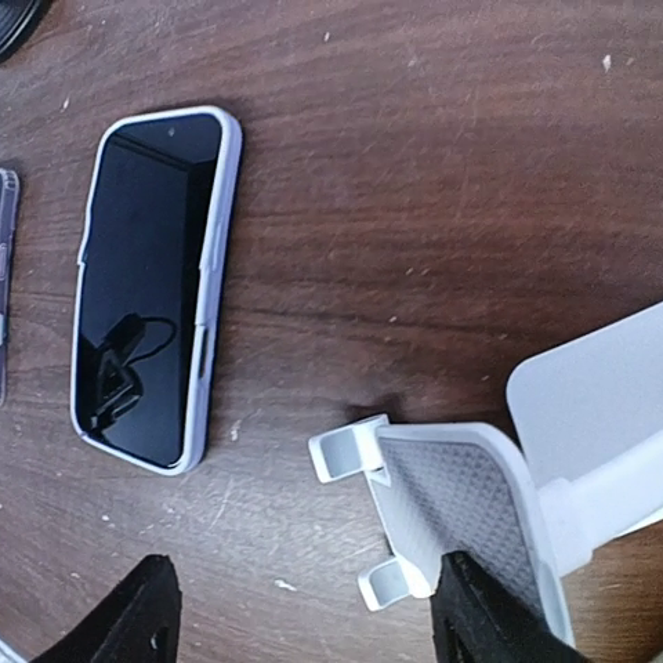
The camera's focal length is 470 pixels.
How far must I translate sideways so my jaws align with the phone near x=163, y=180?
A) 5.7 centimeters right
B) 5.7 centimeters left
B

how much left or right till im lined up with the black stand near x=7, y=21
A) 21.0 centimeters left
B) 21.0 centimeters right
A

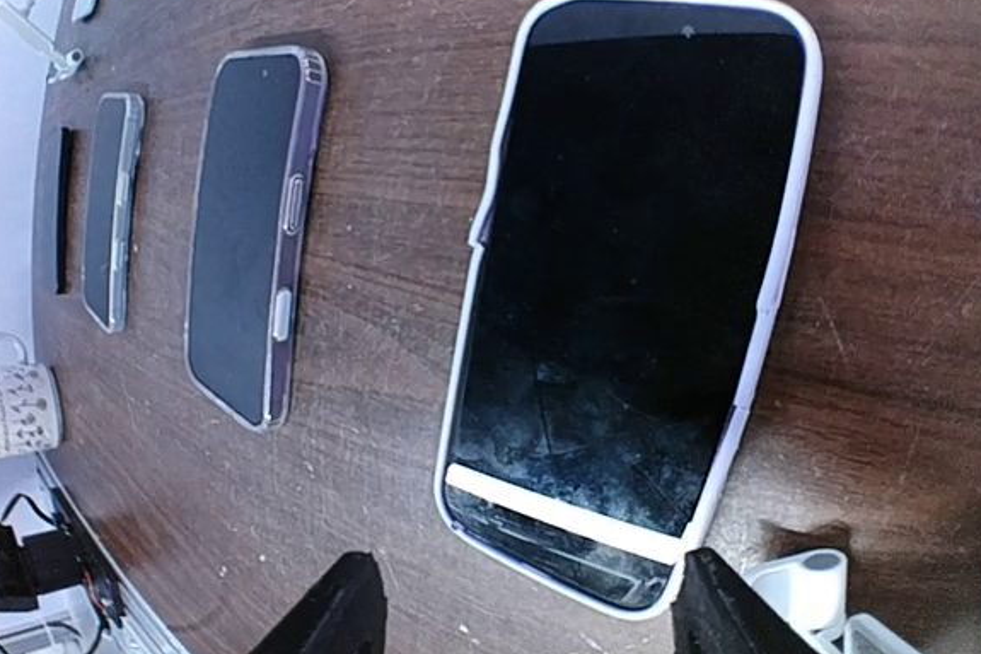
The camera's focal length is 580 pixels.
How far must I translate sideways so my jaws align with the black phone near x=121, y=111?
A) 24.3 centimeters right
B) 24.3 centimeters left
B

